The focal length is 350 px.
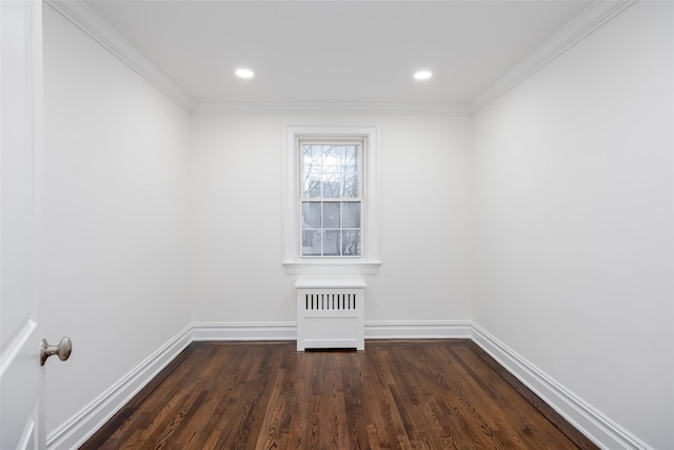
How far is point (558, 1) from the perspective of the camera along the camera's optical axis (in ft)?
6.59

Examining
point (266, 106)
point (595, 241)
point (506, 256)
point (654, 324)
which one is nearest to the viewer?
point (654, 324)

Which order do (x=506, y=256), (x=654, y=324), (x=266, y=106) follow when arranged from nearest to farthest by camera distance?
(x=654, y=324)
(x=506, y=256)
(x=266, y=106)

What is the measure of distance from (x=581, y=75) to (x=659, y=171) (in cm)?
83

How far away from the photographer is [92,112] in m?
2.15

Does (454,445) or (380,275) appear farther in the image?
(380,275)

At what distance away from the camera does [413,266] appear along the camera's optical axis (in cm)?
379

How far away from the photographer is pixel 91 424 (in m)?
2.12

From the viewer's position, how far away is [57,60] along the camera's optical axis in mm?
1872

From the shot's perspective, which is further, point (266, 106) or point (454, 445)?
point (266, 106)

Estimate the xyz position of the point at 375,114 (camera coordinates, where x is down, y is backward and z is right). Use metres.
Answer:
(-1.20, -3.74, 0.42)

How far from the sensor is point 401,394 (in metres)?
2.59

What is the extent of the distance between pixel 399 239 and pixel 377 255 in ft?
0.98

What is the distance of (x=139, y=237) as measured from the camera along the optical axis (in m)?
2.70

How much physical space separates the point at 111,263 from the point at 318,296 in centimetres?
185

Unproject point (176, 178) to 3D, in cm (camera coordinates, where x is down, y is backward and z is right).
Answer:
(-45, -338, -157)

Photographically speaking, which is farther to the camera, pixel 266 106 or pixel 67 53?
pixel 266 106

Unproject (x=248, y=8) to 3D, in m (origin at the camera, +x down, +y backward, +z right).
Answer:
(-1.30, -2.08, -0.53)

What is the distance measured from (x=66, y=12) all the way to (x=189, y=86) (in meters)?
1.35

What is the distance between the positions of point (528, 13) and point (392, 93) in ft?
4.71

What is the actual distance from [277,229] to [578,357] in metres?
2.80

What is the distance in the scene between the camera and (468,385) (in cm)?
275

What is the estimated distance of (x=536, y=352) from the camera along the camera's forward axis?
8.63 ft
